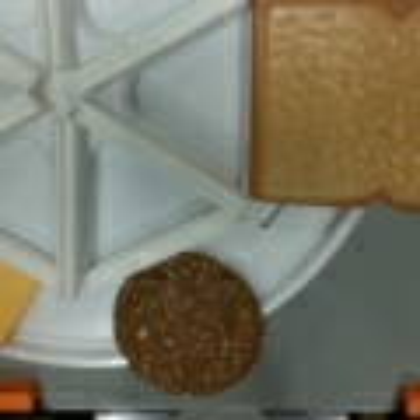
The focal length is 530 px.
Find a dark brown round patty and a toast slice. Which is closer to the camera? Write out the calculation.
Dark brown round patty: at (187, 323), depth ≈ 25.5 cm
Toast slice: at (337, 120), depth ≈ 20.7 cm
Comparison: 20.7 < 25.5
Closer to the camera: toast slice
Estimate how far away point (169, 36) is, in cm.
20.8
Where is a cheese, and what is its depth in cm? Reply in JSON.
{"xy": [19, 292], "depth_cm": 25.1}
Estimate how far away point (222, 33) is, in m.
0.211
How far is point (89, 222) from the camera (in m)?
0.239
